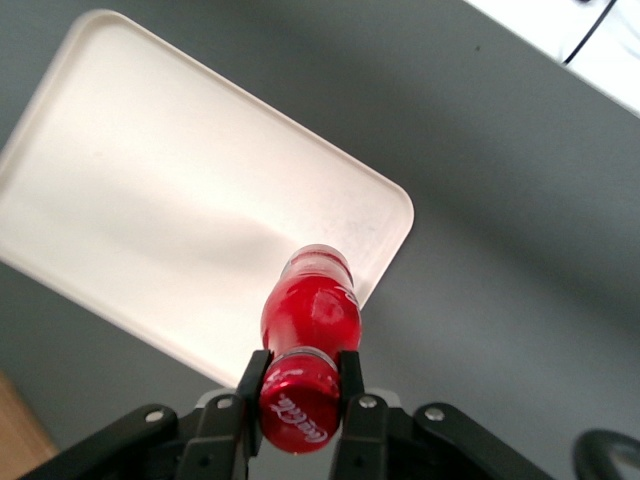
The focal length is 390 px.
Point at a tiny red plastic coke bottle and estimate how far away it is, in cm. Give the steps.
Pixel: (312, 310)
Edges: (265, 347), (355, 349)
Span in the image = √((355 − 265)² + (349 − 347)²) = 90 px
Actual span ≈ 3.9 cm
Depth = focal length × actual span / span in the image = 390 × 3.9 / 90 = 16.9 cm
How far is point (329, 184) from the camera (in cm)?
40.0
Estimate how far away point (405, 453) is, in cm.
9.7
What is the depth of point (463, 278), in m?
0.41
